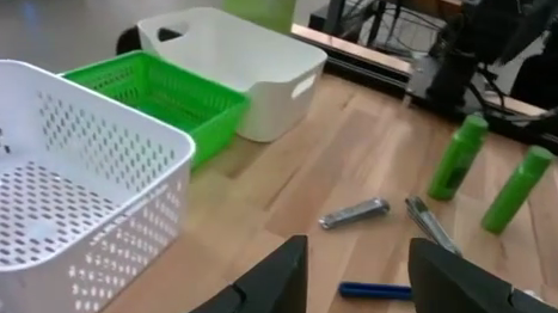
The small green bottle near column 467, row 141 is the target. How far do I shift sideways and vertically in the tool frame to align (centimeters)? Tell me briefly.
Shift 13.5 centimeters to the right and 3.0 centimeters down.
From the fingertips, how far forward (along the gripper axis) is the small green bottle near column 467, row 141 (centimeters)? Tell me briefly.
About 29.5 centimeters along the axis.
